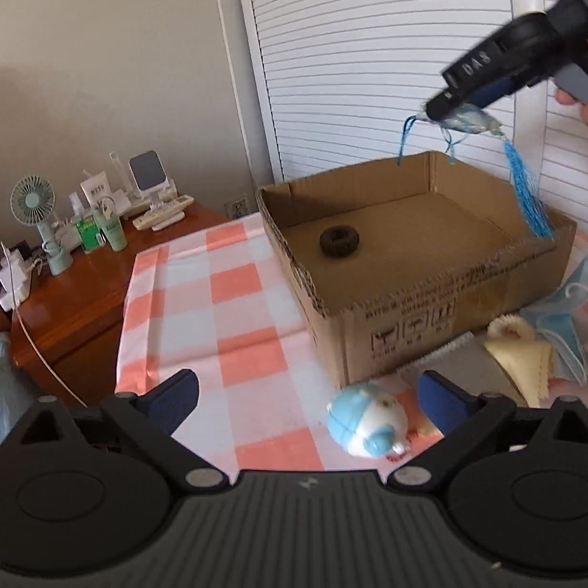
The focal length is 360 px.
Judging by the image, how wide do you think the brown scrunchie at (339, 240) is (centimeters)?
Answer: 4.4 centimeters.
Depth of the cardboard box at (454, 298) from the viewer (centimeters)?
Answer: 23.5 centimeters.
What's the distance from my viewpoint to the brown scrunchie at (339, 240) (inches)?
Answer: 15.1 inches.
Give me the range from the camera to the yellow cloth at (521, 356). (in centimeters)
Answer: 20.0 centimeters.
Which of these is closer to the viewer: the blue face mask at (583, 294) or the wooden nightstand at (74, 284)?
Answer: The blue face mask.
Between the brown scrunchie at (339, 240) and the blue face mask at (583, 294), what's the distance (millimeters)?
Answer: 254 millimeters.
